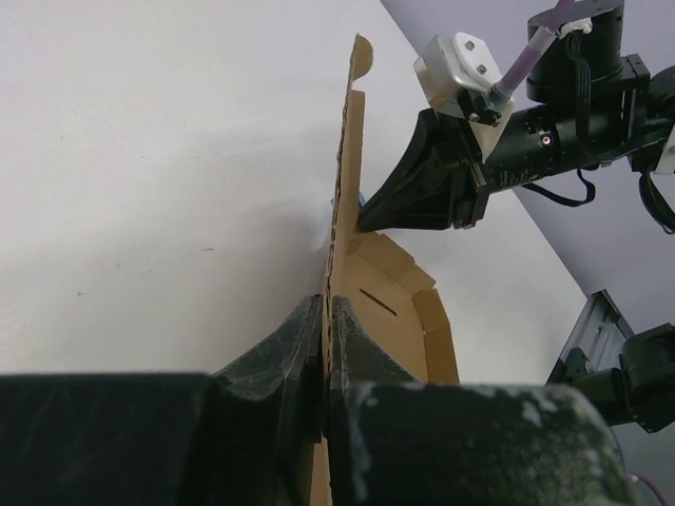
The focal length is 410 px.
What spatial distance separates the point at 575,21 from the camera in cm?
24.9

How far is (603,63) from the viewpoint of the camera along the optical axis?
27.1 centimetres

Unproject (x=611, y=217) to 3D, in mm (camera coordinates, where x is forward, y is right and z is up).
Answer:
(682, 449, 66)

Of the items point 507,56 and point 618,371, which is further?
point 507,56

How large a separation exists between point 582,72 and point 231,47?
1.134 feet

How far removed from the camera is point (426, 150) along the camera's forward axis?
30.7 cm

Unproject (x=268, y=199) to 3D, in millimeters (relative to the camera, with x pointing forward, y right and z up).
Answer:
(374, -67, 52)

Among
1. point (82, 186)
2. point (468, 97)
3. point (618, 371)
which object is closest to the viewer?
point (468, 97)

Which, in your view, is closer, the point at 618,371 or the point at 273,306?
the point at 273,306

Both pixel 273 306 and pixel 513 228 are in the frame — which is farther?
pixel 513 228

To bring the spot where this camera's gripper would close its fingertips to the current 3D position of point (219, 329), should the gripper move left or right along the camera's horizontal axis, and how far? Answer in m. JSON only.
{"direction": "left", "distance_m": 0.081}

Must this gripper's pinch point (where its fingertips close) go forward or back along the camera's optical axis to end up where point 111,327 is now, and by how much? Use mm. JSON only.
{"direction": "forward", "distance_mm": 99}

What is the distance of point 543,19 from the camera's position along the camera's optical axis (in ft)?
0.88

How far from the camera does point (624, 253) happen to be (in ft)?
2.25

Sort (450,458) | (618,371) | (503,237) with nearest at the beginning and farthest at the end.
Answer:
(450,458)
(618,371)
(503,237)

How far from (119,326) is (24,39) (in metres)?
0.23

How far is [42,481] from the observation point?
0.098 ft

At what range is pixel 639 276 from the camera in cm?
68.1

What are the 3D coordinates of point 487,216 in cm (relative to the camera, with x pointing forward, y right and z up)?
(62.6, 22.1, 6.2)

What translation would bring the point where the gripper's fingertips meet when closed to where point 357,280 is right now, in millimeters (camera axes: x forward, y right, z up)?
(227, 18, -5)

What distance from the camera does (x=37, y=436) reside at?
3.2 cm

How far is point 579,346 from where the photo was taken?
61.1cm

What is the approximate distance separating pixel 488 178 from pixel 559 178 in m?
0.51

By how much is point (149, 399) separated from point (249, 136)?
392 millimetres

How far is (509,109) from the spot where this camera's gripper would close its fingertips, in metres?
0.18

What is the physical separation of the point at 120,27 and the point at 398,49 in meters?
0.50

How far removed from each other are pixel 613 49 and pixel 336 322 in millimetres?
281
